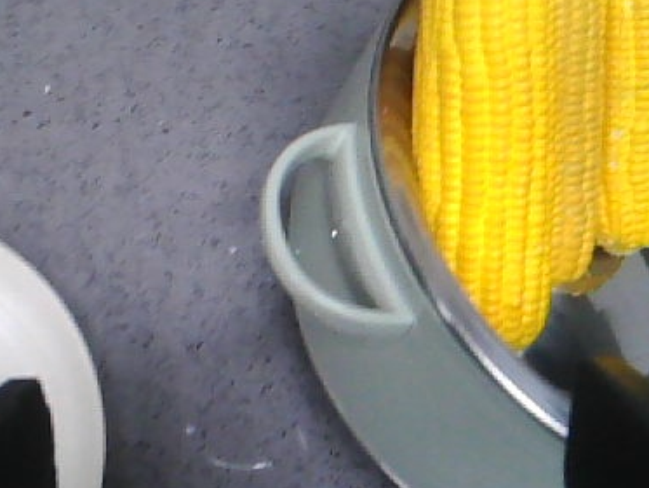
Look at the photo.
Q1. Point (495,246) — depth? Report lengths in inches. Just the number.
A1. 11.2

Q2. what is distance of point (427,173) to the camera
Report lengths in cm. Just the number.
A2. 28.5

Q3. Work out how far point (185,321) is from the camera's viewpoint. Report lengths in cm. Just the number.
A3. 37.4

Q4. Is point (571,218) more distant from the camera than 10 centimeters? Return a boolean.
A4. true

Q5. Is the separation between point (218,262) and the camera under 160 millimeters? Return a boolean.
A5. false

